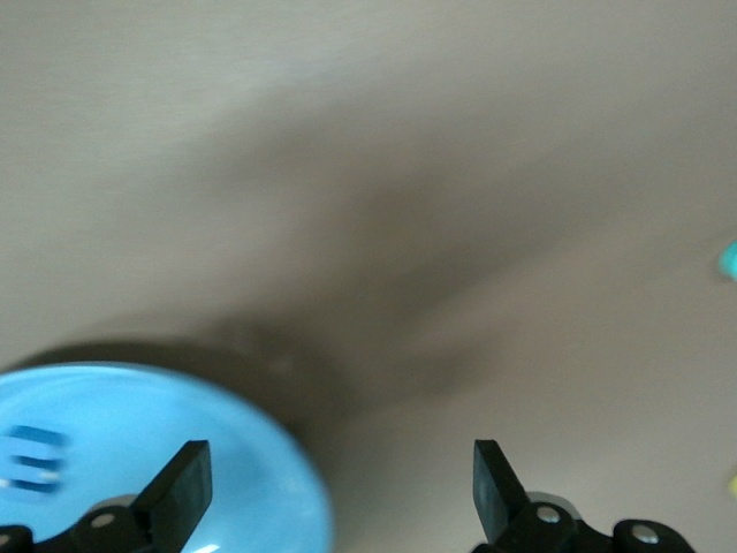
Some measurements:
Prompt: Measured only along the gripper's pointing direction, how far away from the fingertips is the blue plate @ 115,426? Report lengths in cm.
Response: Roughly 4.3 cm.

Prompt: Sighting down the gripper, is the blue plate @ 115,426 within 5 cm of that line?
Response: No.

